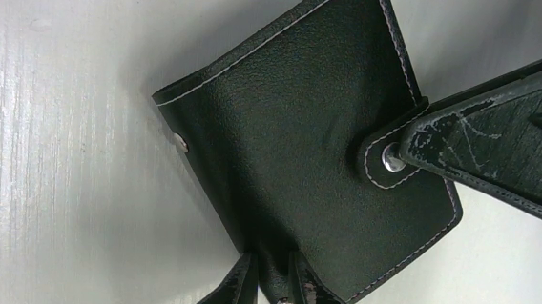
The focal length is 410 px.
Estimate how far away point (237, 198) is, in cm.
13.0
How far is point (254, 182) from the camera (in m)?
0.128
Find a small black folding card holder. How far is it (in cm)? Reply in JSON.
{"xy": [281, 114], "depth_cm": 12.4}
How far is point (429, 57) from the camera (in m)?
0.160
